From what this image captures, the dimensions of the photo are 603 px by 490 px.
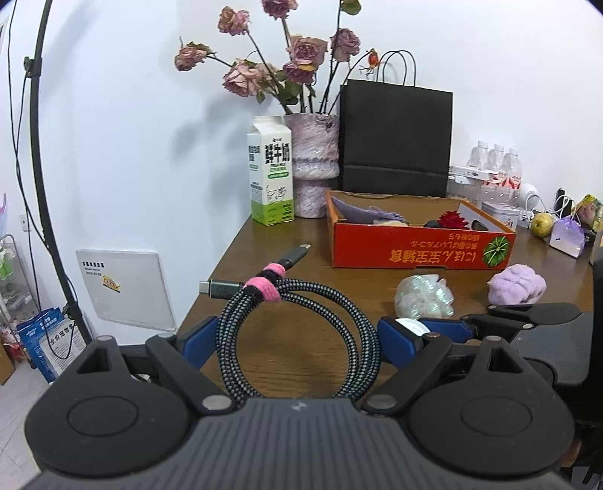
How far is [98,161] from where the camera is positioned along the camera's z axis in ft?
2.324

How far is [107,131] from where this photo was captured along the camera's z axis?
67.0 cm

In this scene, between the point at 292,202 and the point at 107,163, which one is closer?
the point at 292,202

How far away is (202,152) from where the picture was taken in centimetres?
70.1

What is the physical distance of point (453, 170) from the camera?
0.590 m

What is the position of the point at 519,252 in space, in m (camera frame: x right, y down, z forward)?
(0.479, 0.005, 0.480)

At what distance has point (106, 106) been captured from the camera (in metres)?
0.637

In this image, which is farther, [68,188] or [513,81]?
[68,188]

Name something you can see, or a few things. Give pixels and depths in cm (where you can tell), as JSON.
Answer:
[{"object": "pink strap", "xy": [264, 288], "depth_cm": 15.4}, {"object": "coiled braided cable", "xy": [298, 339]}, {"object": "purple cloth", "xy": [364, 215], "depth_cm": 49.5}, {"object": "red flower", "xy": [452, 219], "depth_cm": 44.2}]

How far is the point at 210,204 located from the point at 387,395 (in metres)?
0.767

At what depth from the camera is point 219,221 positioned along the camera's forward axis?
78.0 cm

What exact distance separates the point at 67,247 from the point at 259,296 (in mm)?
1148

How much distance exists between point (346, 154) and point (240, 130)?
291mm

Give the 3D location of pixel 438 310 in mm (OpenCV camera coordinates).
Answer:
(141, 61, 259)

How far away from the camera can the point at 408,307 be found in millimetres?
270

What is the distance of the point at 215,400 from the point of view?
0.059 meters

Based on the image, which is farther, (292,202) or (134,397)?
(292,202)

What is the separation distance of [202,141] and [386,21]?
597 mm
